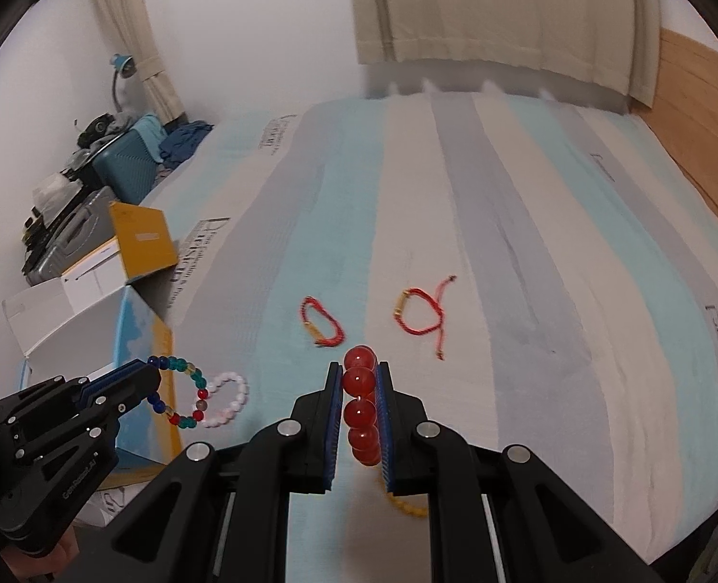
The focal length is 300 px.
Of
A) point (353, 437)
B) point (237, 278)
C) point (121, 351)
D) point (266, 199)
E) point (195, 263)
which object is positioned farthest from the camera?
point (266, 199)

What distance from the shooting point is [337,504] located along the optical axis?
23.2 cm

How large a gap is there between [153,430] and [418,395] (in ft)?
0.990

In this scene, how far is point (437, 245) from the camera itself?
1.420 feet

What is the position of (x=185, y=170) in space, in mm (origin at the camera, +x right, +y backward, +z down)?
(-637, -883, -449)

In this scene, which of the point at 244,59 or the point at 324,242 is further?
the point at 244,59

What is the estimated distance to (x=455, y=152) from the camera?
2.069 feet

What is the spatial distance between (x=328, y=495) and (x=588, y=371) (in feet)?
1.060

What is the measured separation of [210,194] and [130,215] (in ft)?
1.264

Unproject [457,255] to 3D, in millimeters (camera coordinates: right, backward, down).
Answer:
(144, -412, -54)

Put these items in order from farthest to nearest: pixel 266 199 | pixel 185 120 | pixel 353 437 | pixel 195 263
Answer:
pixel 185 120 > pixel 266 199 > pixel 195 263 > pixel 353 437

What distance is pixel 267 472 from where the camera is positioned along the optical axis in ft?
0.181

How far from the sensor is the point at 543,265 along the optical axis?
0.375 m

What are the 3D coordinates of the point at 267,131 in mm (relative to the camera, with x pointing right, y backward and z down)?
(-319, -884, -558)

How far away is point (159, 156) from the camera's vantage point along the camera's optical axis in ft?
3.055

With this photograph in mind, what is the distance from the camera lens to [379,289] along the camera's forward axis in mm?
392

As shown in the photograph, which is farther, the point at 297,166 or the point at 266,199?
the point at 297,166

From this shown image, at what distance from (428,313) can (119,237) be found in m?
0.432

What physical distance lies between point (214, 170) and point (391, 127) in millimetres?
561

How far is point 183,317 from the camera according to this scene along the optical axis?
412 millimetres

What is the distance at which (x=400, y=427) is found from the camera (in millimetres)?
75

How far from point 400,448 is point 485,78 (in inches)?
49.37

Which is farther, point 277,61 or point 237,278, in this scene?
point 277,61
